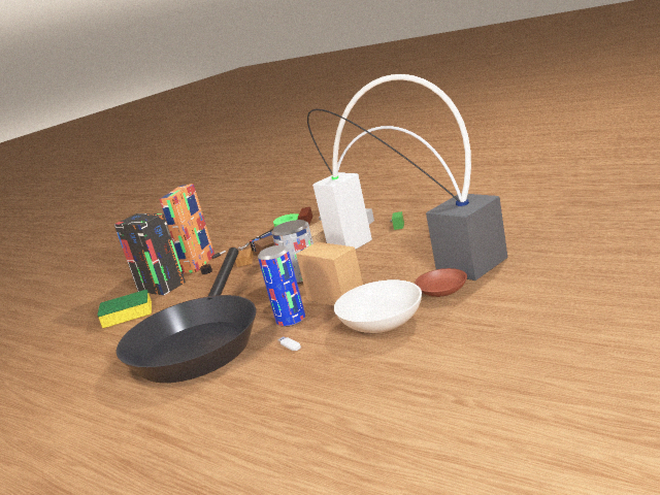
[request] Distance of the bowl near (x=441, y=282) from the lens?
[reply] roughly 3.8 ft
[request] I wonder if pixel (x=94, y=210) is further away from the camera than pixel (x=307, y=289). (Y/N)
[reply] Y
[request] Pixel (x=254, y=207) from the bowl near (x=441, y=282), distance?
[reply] roughly 2.8 ft
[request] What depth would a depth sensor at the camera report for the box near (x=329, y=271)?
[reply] roughly 3.8 ft
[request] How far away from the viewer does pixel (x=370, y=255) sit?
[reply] roughly 4.5 ft
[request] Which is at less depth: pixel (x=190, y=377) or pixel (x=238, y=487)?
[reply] pixel (x=238, y=487)
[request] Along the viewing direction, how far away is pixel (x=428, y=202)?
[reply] roughly 5.3 ft
